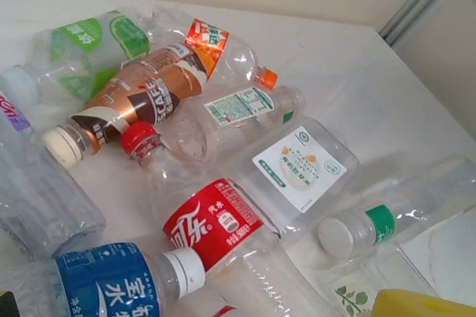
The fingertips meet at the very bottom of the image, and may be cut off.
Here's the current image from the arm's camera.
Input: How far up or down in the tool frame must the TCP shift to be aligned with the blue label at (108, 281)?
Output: Down: 6.0 centimetres
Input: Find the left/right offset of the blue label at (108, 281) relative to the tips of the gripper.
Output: Left: 4.5 centimetres
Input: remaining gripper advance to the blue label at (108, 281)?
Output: 7.7 centimetres
